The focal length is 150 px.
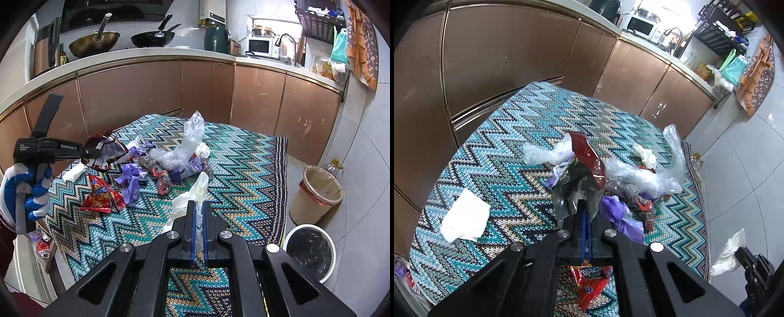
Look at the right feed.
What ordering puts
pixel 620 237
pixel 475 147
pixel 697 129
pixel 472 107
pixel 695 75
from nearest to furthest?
pixel 620 237 → pixel 475 147 → pixel 472 107 → pixel 695 75 → pixel 697 129

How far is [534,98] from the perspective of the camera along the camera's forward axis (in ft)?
1.155

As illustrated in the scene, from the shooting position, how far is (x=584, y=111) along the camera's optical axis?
1.276 feet

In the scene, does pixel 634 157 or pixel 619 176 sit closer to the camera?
pixel 619 176

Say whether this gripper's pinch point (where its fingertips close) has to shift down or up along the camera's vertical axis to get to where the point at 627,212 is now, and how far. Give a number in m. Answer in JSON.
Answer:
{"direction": "down", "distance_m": 0.034}

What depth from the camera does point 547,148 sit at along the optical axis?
265 millimetres

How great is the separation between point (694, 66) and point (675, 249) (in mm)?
1715

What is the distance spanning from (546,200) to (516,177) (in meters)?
0.058

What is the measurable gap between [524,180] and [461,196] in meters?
0.100

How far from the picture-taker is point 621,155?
32.5 centimetres

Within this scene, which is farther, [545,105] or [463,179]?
[545,105]

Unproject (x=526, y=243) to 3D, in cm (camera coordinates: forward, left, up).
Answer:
(15.8, 7.5, -9.9)

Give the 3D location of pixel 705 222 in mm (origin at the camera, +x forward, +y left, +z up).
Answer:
(287, -321, -156)

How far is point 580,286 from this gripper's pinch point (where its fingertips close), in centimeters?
10.9

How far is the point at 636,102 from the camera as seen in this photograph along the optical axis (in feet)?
3.706

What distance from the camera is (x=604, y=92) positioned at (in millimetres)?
1201

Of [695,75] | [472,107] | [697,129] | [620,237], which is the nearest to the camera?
[620,237]

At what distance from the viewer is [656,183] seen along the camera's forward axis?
226 mm

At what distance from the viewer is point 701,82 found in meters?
0.756

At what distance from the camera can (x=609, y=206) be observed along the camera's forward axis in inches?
7.24

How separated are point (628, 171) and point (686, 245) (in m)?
0.207

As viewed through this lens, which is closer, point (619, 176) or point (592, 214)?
point (592, 214)

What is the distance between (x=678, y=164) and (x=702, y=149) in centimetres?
102.1

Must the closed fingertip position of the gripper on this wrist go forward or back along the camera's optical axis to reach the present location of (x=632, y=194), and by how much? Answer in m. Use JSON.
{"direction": "forward", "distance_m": 0.091}

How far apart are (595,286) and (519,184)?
17.4cm

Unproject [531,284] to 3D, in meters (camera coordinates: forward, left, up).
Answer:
(0.041, 0.021, -0.046)

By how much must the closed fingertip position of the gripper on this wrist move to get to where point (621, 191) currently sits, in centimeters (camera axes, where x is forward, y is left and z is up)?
(9.7, -5.3, -0.8)
